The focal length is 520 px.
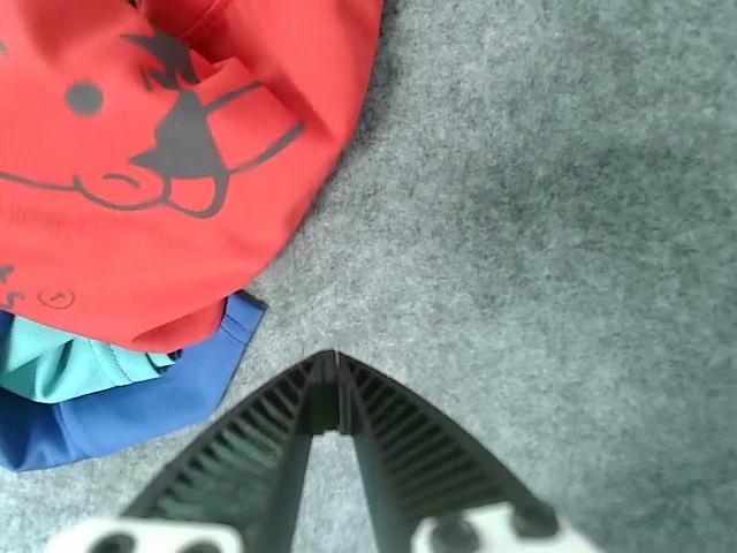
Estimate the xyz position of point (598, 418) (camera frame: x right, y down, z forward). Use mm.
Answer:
(88, 53, 198)

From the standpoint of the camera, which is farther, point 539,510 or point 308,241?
point 308,241

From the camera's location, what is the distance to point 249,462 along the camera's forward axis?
0.09m

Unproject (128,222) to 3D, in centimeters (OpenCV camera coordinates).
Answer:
(-7.8, -1.8, 17.1)

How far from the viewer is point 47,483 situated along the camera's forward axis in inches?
9.84

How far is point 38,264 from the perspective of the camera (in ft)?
0.57

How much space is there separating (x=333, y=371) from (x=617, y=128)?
0.14 meters

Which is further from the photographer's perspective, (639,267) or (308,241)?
(308,241)

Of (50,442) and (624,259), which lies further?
(50,442)

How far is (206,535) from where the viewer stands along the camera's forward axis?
72mm

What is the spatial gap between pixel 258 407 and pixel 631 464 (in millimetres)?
155

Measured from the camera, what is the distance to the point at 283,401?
4.40 inches

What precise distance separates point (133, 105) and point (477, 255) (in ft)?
0.42

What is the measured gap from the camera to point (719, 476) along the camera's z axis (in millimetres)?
190

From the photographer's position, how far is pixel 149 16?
7.14 inches

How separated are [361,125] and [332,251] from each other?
5.3cm

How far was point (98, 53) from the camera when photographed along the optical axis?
0.463 feet

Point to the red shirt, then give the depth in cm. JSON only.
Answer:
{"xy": [173, 150], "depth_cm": 15.3}
